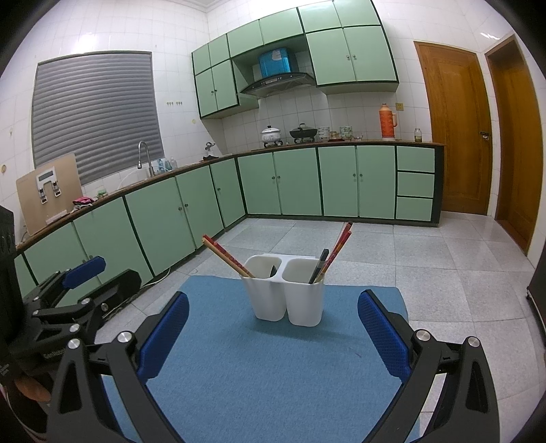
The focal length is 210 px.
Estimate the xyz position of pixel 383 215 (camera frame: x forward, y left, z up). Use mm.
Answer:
(1803, -1045, 158)

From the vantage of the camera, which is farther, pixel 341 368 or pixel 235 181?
pixel 235 181

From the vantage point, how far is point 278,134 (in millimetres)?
2199

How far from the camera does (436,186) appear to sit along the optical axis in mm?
1419

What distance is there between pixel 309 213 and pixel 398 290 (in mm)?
1793

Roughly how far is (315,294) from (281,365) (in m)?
0.139

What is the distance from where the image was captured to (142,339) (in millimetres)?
66

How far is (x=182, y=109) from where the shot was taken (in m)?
2.075

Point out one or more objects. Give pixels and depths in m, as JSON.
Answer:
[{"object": "white two-cup utensil holder", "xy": [286, 291], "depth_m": 0.351}, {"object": "blue mat", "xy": [266, 368], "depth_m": 0.305}]

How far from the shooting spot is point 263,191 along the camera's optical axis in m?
2.304

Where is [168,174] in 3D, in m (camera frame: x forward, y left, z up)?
(1.510, 0.849, 0.465)

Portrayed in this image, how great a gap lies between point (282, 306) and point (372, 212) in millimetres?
1756

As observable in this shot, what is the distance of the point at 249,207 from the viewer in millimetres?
2491

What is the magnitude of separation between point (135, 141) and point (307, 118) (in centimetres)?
194.3

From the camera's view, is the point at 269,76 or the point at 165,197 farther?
the point at 269,76

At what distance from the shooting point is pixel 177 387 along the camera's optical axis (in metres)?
0.268

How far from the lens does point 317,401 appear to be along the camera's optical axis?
23.3 cm

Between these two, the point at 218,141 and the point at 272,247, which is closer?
the point at 272,247
